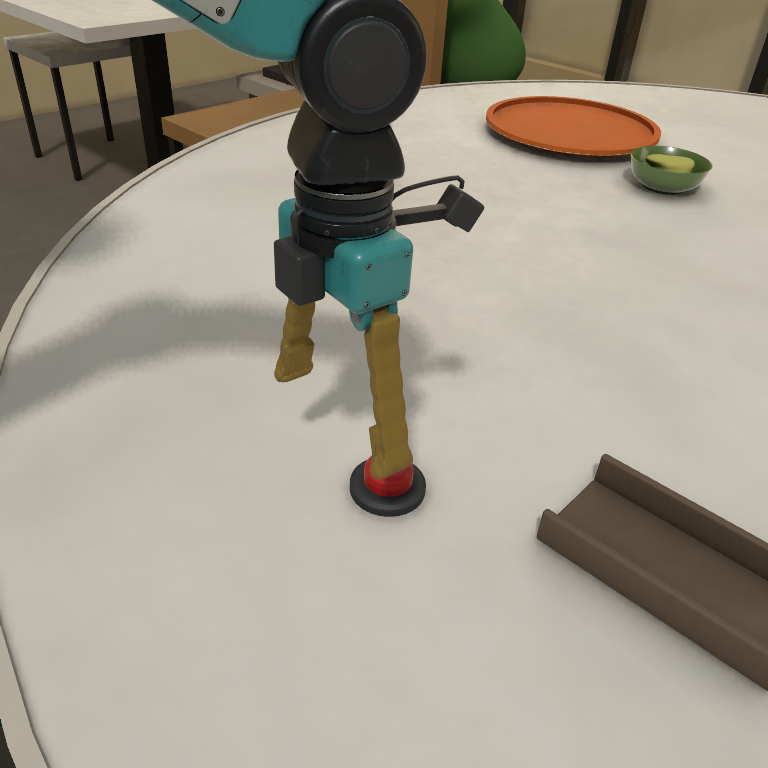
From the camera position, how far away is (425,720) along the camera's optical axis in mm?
484

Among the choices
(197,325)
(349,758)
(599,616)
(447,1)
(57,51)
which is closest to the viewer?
(349,758)

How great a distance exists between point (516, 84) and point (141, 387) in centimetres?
143.6

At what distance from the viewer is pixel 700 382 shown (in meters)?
0.815

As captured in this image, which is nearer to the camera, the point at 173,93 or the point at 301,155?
the point at 301,155

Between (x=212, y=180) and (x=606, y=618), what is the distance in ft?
3.168

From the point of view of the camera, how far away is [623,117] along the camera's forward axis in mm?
1567

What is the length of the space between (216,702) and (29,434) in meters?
0.349

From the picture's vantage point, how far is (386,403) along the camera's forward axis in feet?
1.620

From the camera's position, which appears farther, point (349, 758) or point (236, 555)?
point (236, 555)

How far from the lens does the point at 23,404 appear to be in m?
0.725

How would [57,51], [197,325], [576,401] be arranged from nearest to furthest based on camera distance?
[576,401] < [197,325] < [57,51]

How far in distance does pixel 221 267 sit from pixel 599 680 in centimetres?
70.2

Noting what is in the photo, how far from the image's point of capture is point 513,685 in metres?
0.508

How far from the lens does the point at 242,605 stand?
549 millimetres

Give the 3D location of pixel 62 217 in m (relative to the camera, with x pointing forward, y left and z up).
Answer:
(2.779, 1.250, 0.648)

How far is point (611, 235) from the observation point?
44.11 inches

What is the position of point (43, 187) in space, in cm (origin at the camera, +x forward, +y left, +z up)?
(299.7, 142.9, 82.4)

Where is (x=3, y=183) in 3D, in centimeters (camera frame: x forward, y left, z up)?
(301.0, 160.3, 84.5)

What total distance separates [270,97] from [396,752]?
7.490 ft

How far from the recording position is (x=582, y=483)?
0.675 meters

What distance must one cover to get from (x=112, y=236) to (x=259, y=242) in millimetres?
211

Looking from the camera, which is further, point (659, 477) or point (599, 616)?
point (659, 477)
